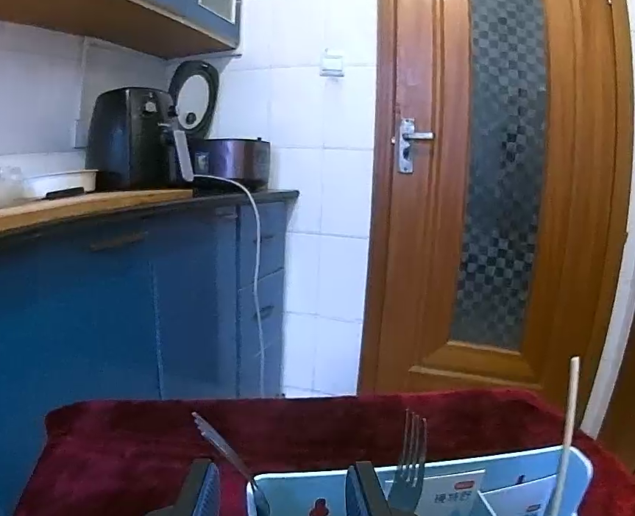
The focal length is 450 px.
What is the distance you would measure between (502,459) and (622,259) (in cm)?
141.5

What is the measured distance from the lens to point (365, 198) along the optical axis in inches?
59.55

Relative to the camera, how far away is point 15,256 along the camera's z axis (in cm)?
52.0

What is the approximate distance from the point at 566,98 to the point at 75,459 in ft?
5.135

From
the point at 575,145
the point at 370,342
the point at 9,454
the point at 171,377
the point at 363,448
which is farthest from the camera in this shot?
the point at 370,342

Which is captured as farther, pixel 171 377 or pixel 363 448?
pixel 171 377

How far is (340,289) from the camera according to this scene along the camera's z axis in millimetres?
1584

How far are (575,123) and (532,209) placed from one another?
0.339 metres

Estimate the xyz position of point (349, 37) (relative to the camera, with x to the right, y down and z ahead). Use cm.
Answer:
(11.6, -76.4, 143.1)

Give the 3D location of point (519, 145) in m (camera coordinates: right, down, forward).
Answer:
(0.642, -0.389, 1.339)

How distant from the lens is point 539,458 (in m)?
0.223

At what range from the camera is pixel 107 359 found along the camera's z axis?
724mm

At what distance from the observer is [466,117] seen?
53.53 inches

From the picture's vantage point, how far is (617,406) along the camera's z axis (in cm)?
117.3

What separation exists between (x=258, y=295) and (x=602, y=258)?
3.751 feet

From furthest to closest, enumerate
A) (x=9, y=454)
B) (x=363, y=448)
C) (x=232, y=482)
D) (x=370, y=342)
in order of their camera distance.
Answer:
(x=370, y=342) > (x=9, y=454) > (x=363, y=448) > (x=232, y=482)

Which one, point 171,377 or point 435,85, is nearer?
point 171,377

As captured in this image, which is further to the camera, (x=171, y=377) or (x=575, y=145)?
(x=575, y=145)

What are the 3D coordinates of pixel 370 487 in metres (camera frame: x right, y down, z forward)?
(0.013, 0.053, 0.096)

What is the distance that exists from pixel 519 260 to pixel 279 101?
95.8 centimetres

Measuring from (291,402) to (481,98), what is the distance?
48.68 inches

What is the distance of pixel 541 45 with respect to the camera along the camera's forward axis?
1260mm

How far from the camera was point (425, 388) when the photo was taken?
59.63 inches
